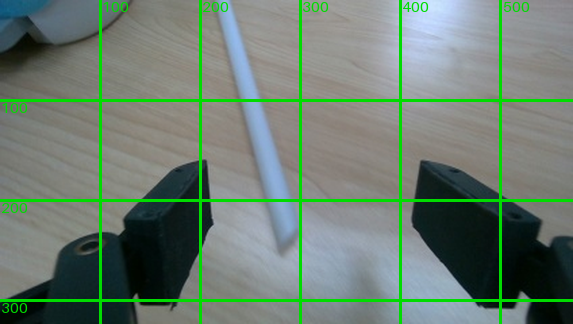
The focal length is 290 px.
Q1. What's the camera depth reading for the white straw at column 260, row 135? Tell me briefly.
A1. Approximately 17.1 cm.

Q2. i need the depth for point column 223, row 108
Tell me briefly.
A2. The depth is 19.0 cm.

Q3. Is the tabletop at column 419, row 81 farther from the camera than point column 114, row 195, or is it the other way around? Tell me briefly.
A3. The tabletop at column 419, row 81 is further.

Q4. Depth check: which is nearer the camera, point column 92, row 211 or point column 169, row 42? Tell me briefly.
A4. Point column 92, row 211 is nearer.

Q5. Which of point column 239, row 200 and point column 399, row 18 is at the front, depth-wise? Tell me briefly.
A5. Point column 239, row 200 is closer to the camera.

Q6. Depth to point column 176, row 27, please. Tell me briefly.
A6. The depth is 24.0 cm.

